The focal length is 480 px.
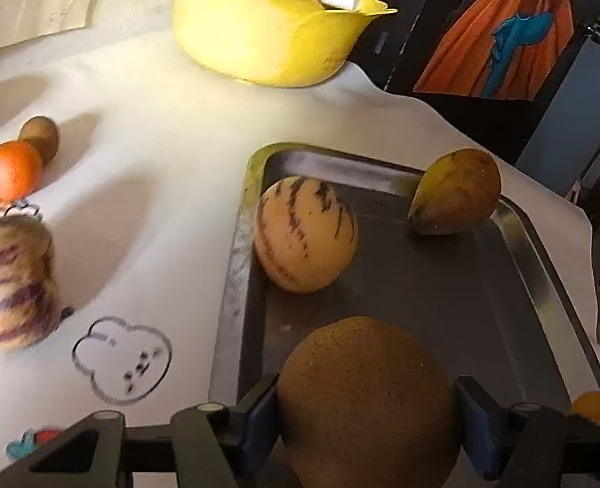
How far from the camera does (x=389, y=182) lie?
336mm

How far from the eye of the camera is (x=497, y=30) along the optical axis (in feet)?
2.749

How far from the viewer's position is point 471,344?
24.3 cm

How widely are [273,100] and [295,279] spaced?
230 mm

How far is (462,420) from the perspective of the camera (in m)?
0.113

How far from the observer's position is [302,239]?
0.215 m

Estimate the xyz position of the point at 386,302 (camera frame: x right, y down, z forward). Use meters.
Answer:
(0.046, 0.031, 0.251)

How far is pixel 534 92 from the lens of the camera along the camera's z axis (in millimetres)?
1161

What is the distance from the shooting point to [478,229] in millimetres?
328

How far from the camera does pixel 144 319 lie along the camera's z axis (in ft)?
0.665

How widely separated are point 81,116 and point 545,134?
1.723 m

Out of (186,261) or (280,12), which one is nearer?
(186,261)

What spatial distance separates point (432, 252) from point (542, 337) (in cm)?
8.8

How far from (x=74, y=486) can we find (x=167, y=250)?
178 millimetres

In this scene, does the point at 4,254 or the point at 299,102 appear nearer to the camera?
the point at 4,254

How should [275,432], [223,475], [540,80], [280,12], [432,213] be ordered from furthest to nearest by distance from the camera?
[540,80], [280,12], [432,213], [275,432], [223,475]

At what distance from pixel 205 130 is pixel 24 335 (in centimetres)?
21.7

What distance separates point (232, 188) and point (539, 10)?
947 millimetres

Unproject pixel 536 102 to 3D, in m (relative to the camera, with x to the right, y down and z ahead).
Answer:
(0.666, -0.419, 1.220)

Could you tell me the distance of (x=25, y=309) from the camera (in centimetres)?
15.0

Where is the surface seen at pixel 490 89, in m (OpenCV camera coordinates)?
(0.425, -0.359, 0.998)

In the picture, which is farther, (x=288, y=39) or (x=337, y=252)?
(x=288, y=39)

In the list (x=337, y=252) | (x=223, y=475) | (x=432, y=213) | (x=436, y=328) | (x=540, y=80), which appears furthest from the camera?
(x=540, y=80)
